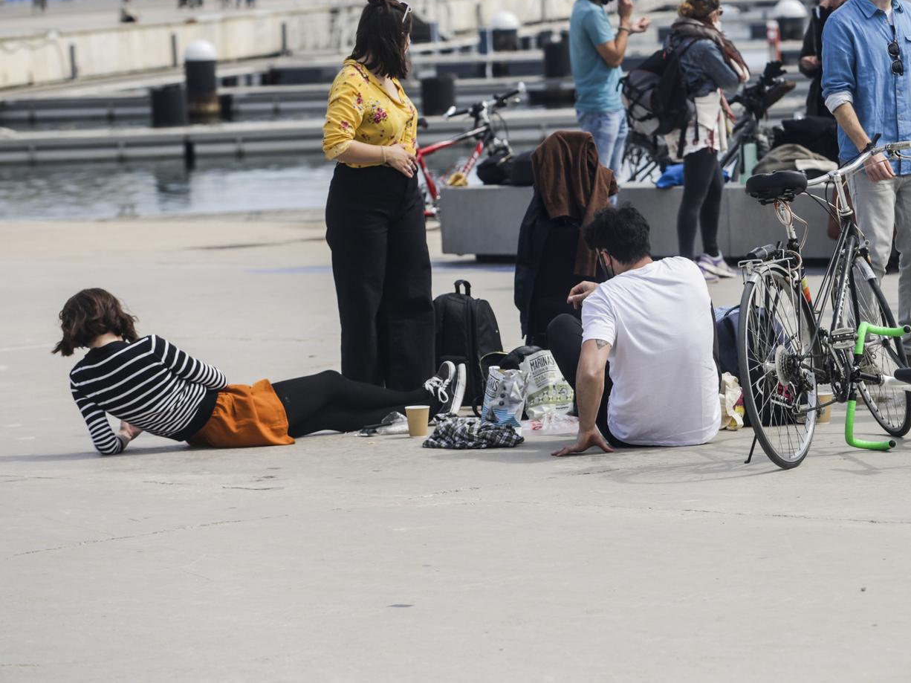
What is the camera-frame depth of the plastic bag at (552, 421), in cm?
1584.1
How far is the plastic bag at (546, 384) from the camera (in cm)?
1590.3
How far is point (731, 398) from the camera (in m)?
15.454
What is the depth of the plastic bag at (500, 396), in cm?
1591.8
